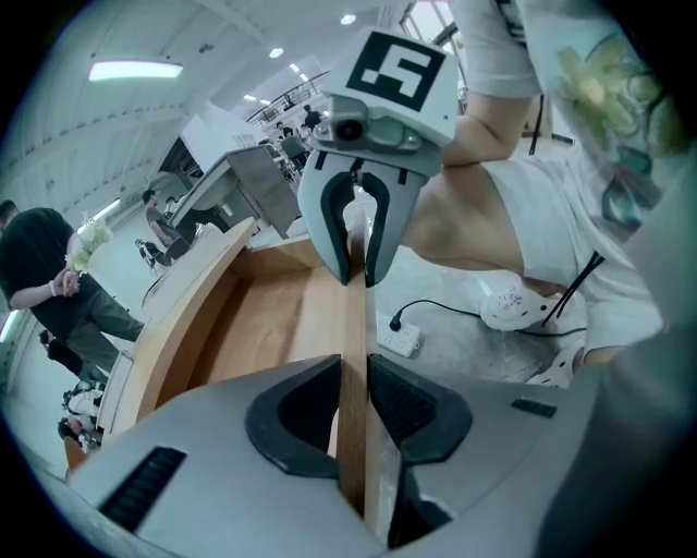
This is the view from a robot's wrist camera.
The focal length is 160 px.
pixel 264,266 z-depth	10 inches.
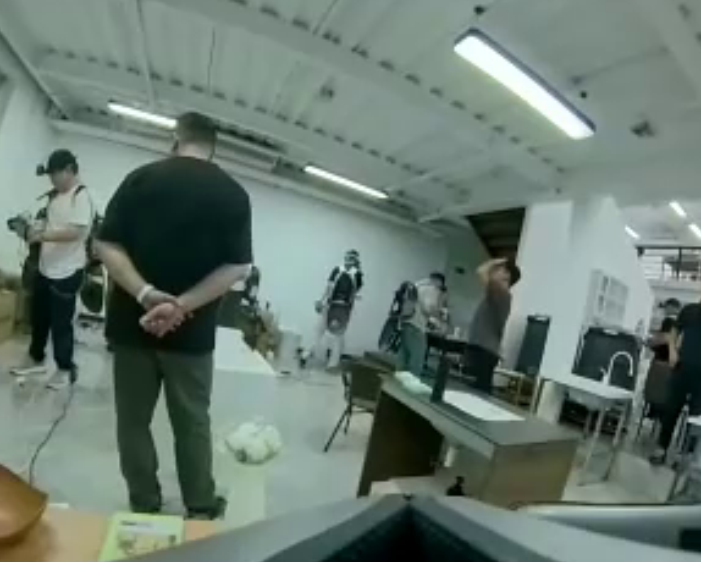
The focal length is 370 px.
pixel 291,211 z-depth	199 inches.
